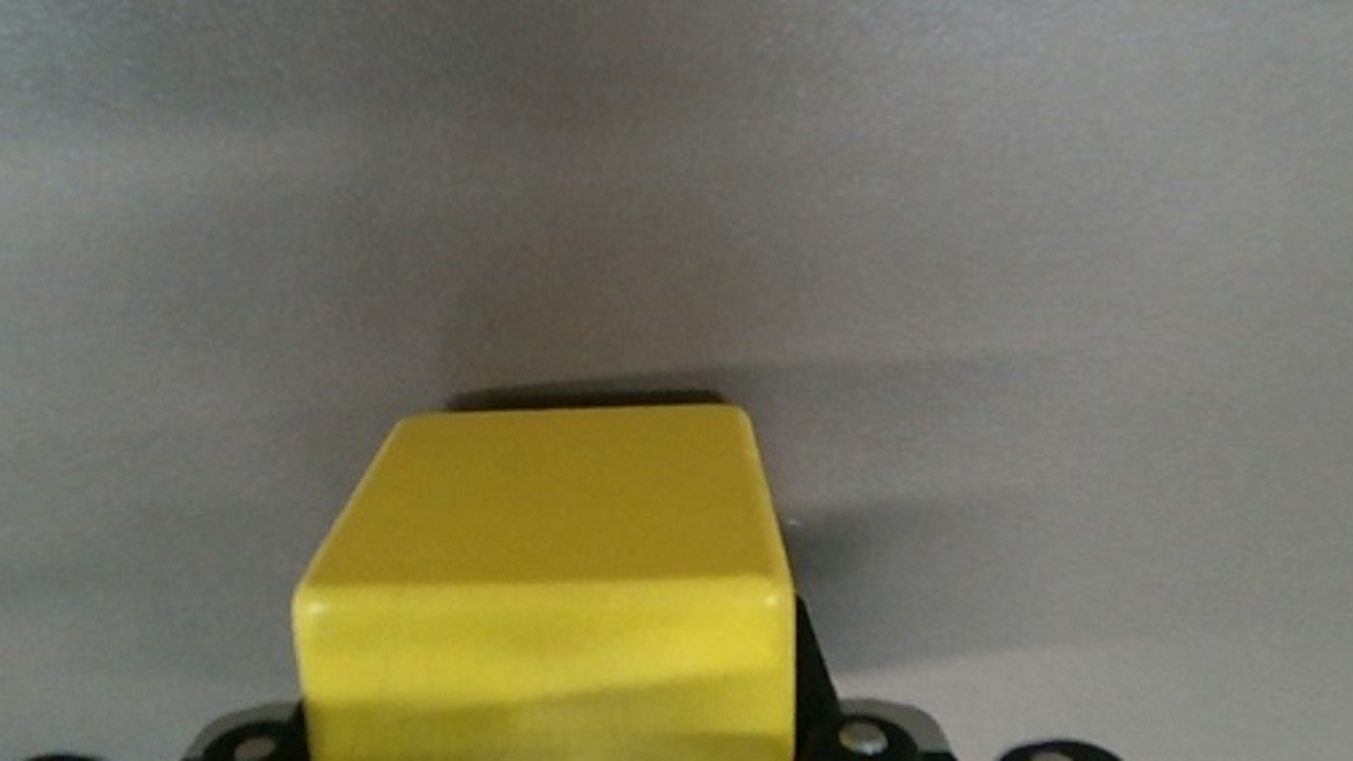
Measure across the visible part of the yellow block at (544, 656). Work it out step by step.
Real size ≈ 5.0 cm
Edge pixels: (299, 656), (792, 656)
Apparent size = 792 − 299 = 493 px
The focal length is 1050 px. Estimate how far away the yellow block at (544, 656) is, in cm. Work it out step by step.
Distance = focal length × real size / apparent size = 1050 × 5.0 / 493 = 10.6 cm
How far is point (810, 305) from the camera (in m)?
0.146
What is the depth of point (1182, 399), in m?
0.151
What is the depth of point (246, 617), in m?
0.161
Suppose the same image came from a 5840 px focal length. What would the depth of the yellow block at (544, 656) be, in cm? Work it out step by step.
Distance = focal length × real size / apparent size = 5840 × 5.0 / 493 = 59.2 cm
